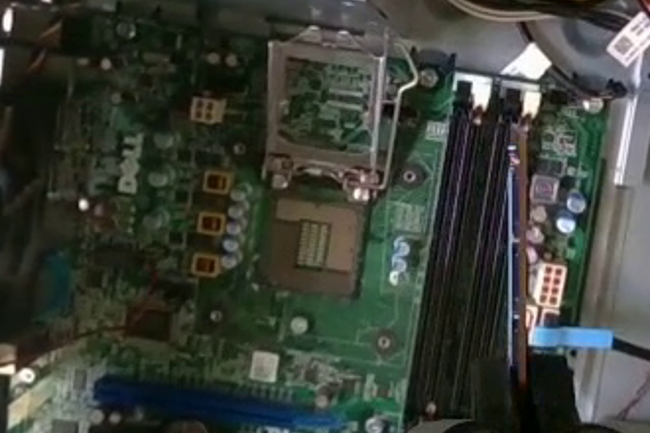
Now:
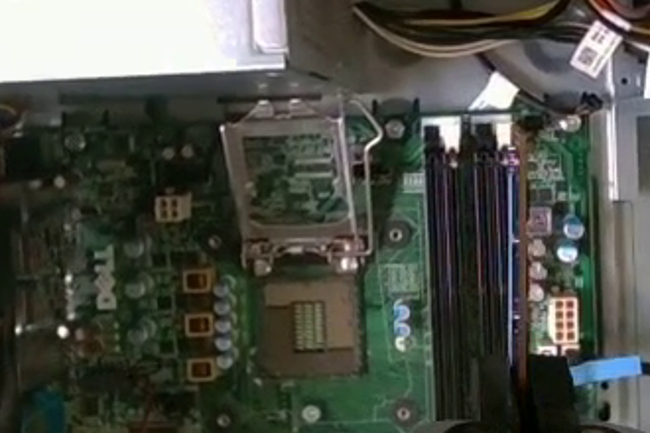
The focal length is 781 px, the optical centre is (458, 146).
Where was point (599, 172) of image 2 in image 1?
[610, 155]
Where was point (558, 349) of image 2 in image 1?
[539, 312]
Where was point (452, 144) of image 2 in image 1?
[480, 102]
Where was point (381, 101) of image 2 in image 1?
[419, 49]
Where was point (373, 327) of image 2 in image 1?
[371, 258]
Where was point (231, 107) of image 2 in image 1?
[279, 26]
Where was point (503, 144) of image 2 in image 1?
[528, 112]
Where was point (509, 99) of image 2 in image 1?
[540, 71]
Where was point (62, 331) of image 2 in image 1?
[82, 204]
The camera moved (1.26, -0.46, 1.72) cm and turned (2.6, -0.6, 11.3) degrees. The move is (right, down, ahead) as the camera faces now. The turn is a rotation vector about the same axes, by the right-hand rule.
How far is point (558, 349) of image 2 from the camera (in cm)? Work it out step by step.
In image 1: (539, 312)
Lens distortion: small
Without the rotation = (539, 312) rotated by (-2.6, 0.6, -11.3) degrees = (583, 329)
Disparity in x = 583 - 558 = 25 px
Pixels from centre = 583 - 458 = 125 px
Depth = (focal length * move right - pixels from centre * move ahead) / disparity = (781 * 1.26 - 125 * 1.72) / 25 = (984.06 - 215) / 25 = 769.06 / 25 = 30.8 cm
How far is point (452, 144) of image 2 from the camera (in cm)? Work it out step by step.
In image 1: (480, 102)
Lens distortion: small
Without the rotation = (480, 102) rotated by (-2.6, 0.6, -11.3) degrees = (483, 133)
Disparity in x = 483 - 452 = 31 px
Pixels from centre = 483 - 458 = 25 px
Depth = (focal length * move right - pixels from centre * move ahead) / disparity = (781 * 1.26 - 25 * 1.72) / 31 = (984.06 - 43) / 31 = 941.06 / 31 = 30.4 cm
